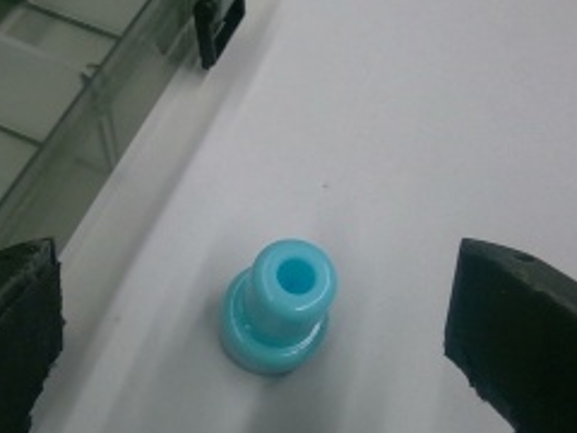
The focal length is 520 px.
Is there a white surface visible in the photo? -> Yes, a white surface is visible.
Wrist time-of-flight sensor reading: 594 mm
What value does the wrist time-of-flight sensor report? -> 594 mm
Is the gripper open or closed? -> The gripper is open.
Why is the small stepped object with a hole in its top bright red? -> The object is not red; it is light blue.
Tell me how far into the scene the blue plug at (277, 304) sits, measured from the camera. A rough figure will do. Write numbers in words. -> ten centimetres
